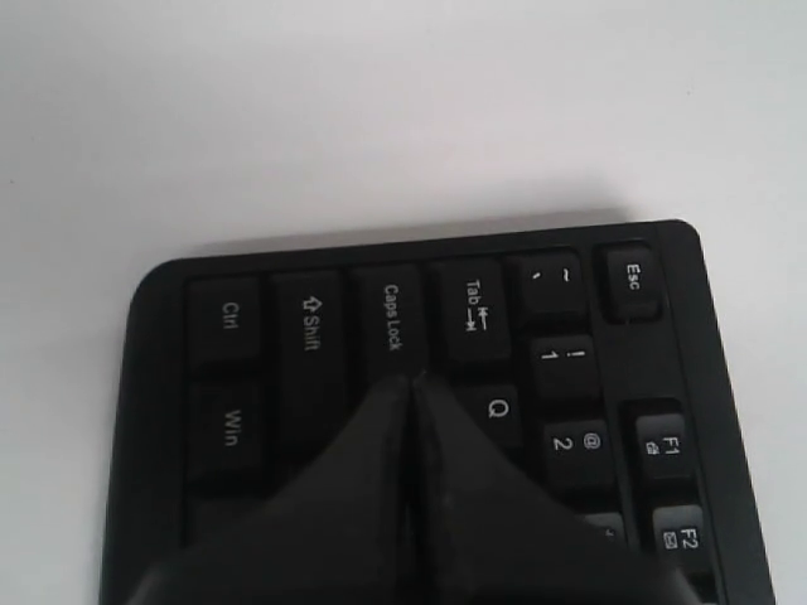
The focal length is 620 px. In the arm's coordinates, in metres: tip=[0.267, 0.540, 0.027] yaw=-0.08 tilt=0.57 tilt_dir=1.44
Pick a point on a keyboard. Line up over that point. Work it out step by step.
Keyboard: pixel (573, 339)
Where the gripper would land: (400, 443)
Error right in the image: about 0.037 m
Error up in the image: about 0.024 m
Image right, in the arm's axes = (cos(yaw), sin(yaw)) = (cos(-0.08), sin(-0.08)) = (0.997, -0.080)
Image up, in the arm's axes = (-sin(yaw), cos(yaw)) = (0.080, 0.997)
Move = error right * image right + error up * image up = 0.037 * (0.997, -0.080) + 0.024 * (0.080, 0.997) = (0.039, 0.021) m
Goal = tip + move = (0.267, 0.540) + (0.039, 0.021) = (0.306, 0.561) m
Length of the move = sqrt(0.039^2 + 0.021^2) = 0.044 m
Already lined up (within 0.02 m)? 0.044 >= 0.02, so no
